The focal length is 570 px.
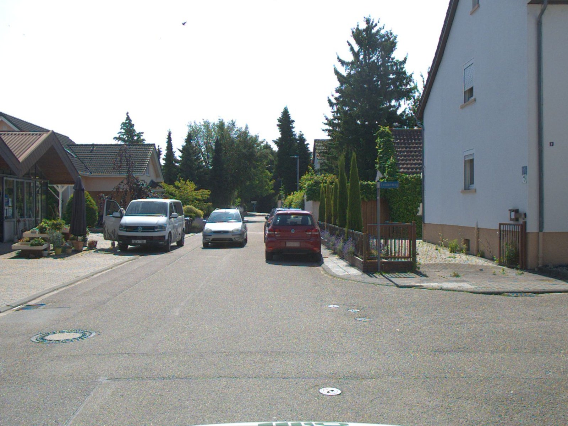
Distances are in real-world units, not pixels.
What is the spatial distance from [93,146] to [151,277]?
36.8 m

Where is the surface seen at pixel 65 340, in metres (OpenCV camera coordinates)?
(-2.69, 1.50, 7.01)

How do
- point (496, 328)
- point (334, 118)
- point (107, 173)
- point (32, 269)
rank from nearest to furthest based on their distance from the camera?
point (496, 328) → point (32, 269) → point (107, 173) → point (334, 118)

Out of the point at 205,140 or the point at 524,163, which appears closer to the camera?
the point at 524,163

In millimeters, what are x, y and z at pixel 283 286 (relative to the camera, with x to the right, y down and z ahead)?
(-11, 1423, 11619)

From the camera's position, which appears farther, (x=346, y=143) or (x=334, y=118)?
(x=334, y=118)

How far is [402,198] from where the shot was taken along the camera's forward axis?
93.4 feet

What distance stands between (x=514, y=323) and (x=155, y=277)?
8436 mm

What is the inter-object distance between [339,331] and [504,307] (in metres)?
3.38

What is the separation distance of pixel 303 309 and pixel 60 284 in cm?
646

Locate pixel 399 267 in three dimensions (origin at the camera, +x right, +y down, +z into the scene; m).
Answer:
(2.87, 1.28, 14.29)

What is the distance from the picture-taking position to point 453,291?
36.3 ft

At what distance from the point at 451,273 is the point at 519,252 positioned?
241 centimetres

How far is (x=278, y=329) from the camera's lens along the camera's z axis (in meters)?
7.55

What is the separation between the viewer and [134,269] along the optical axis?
15.5 metres

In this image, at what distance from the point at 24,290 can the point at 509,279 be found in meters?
10.3

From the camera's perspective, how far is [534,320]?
26.7 ft

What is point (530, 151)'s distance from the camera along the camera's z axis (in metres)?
14.3

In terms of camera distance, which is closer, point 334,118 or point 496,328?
point 496,328

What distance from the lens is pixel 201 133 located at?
65829mm

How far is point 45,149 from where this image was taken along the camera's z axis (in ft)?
77.9

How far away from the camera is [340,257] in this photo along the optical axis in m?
18.1

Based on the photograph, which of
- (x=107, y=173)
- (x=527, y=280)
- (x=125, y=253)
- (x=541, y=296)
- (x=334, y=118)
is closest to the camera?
(x=541, y=296)
